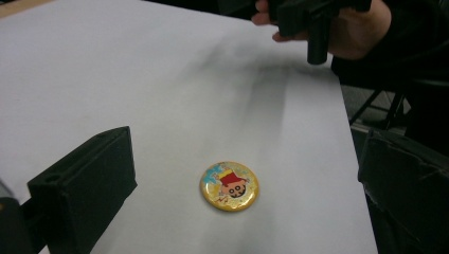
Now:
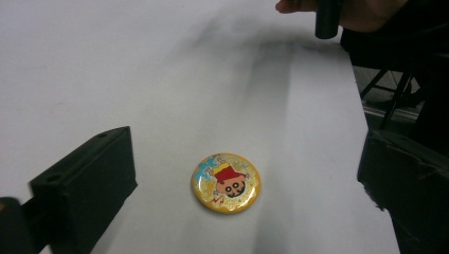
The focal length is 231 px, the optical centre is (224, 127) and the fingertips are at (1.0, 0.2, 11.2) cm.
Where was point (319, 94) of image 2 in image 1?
[311, 112]
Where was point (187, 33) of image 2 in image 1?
[195, 57]
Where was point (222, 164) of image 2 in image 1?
[226, 170]
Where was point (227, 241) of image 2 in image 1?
[230, 234]
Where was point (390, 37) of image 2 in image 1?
[373, 64]
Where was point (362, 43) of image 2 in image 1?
[350, 68]
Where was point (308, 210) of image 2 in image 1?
[300, 210]
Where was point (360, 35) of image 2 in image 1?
[347, 62]
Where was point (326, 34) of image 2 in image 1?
[317, 60]
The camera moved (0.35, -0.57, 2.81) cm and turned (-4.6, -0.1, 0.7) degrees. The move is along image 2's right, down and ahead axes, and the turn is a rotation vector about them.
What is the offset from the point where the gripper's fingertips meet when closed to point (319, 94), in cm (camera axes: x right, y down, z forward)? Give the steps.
Match in image 1: (311, 112)
Lens distortion: small
Without the rotation = (311, 112) rotated by (4.6, 0.1, -0.7) degrees = (312, 92)
Shift in x = 312 - 319 = -7 px, too small to triangulate
Estimated depth ≈ 22.5 cm
Right of the camera = (x - centre x) × depth / focal length = (319 - 224) × 22.5 / 231 = 9.3 cm
Down from the camera = (y - centre y) × depth / focal length = (94 - 127) × 22.5 / 231 = -3.2 cm
From the fingertips = (right, down, depth) - fingertips = (9.3, -3.2, 22.5) - (1.0, 0.2, 11.2) = (8.3, -3.4, 11.3) cm
Between the fingers? no
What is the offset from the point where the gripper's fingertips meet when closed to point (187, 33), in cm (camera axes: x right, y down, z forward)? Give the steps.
Match in image 1: (195, 57)
Lens distortion: small
Without the rotation = (195, 57) rotated by (4.6, 0.1, -0.7) degrees = (194, 37)
Shift in x = 194 - 187 = 7 px, too small to triangulate
Estimated depth ≈ 28.1 cm
Right of the camera = (x - centre x) × depth / focal length = (187 - 224) × 28.1 / 231 = -4.5 cm
Down from the camera = (y - centre y) × depth / focal length = (33 - 127) × 28.1 / 231 = -11.4 cm
From the fingertips = (right, down, depth) - fingertips = (-4.5, -11.4, 28.1) - (1.0, 0.2, 11.2) = (-5.5, -11.6, 16.9) cm
Between the fingers? no
